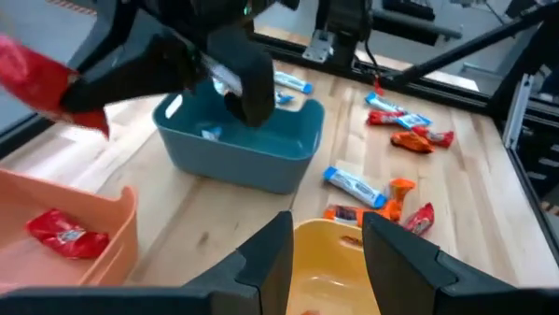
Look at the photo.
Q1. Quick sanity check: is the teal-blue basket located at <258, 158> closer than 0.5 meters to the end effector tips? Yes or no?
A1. Yes

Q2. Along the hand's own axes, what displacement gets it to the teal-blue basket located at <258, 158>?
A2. 6.0 centimeters to the left, then 4.9 centimeters down, then 23.4 centimeters forward

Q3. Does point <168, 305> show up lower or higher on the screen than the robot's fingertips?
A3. Lower

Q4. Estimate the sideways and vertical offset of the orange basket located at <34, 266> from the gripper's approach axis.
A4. 26.3 centimeters to the left, then 12.6 centimeters down

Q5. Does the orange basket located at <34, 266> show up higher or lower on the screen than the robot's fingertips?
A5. Lower

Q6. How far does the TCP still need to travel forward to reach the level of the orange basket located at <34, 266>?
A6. 13.8 centimeters

